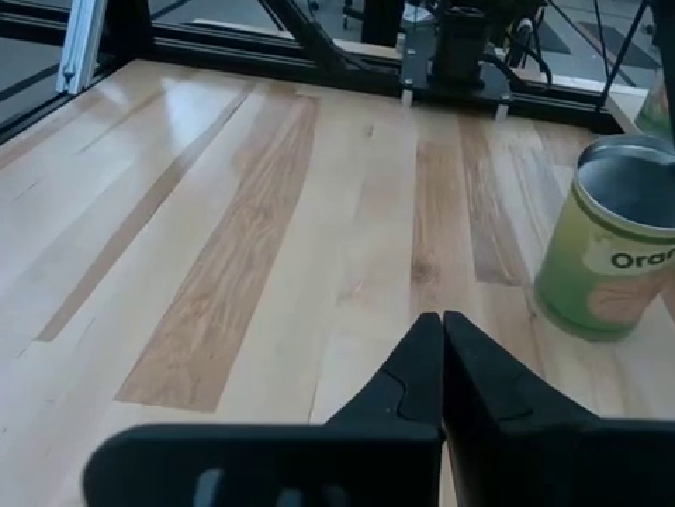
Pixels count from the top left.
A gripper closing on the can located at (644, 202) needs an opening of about 6.3 cm.
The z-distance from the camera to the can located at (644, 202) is 22.9 cm.
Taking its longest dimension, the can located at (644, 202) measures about 11.4 cm.
